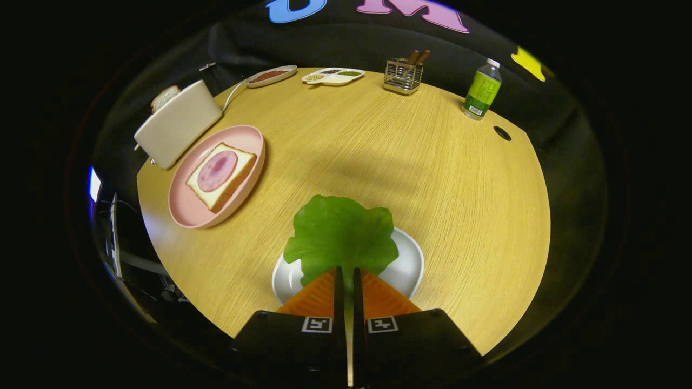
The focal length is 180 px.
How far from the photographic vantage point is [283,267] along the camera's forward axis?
0.162 metres

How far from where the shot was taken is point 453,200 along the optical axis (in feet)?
0.691

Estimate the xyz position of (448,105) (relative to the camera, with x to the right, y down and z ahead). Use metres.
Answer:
(0.238, -0.270, 0.321)

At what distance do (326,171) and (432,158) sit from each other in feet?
0.525

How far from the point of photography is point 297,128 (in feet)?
0.949

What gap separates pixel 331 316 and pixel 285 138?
30.2 cm

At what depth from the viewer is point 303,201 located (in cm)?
22.0

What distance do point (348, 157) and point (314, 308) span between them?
22.1 centimetres

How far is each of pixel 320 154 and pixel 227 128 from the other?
0.645 feet

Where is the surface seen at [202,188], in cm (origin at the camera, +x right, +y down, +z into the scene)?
(-22.4, -2.3, 19.7)

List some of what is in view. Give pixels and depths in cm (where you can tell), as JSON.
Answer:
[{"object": "big green leaf", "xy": [340, 235], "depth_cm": 16.1}, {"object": "pink plate", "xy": [186, 208]}, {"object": "white toaster", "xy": [175, 123]}, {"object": "white tray", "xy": [408, 267], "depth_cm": 16.4}]

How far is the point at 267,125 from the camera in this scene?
30.2 centimetres

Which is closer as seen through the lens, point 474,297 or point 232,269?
point 474,297

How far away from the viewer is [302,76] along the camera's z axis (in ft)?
1.401

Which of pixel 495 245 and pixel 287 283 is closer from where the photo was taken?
pixel 287 283

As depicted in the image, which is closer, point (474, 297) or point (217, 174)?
point (474, 297)

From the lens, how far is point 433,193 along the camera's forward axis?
0.711 ft

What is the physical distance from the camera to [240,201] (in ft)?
0.652
